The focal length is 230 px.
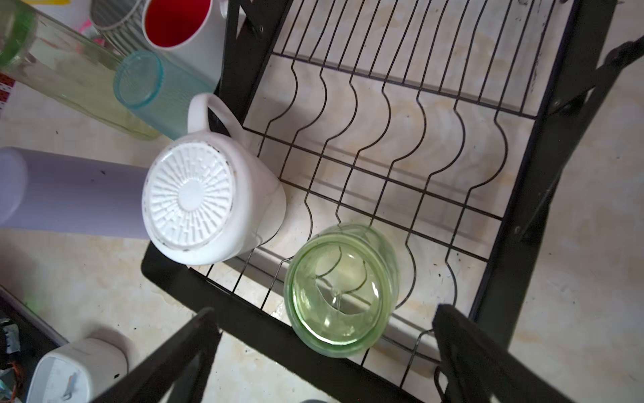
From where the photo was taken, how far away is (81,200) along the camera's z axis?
0.685 feet

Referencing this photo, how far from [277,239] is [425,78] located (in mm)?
212

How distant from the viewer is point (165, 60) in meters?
0.214

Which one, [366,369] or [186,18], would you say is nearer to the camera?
[366,369]

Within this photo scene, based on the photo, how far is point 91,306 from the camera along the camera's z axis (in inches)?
12.00

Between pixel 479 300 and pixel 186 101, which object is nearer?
pixel 479 300

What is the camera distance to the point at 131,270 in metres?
0.299

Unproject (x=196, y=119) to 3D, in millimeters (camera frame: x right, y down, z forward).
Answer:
(-101, -58, 178)

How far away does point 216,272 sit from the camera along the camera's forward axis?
0.249m

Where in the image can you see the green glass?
(339, 289)

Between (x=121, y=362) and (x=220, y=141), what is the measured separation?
1.013ft

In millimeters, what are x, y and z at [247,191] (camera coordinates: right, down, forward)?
(-55, -4, 161)

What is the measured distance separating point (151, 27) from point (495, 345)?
0.367 metres

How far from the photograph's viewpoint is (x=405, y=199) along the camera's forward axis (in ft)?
0.701

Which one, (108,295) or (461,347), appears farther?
(108,295)

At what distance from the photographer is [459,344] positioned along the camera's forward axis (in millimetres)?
80

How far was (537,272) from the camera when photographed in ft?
0.668

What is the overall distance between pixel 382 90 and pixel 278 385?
307 millimetres
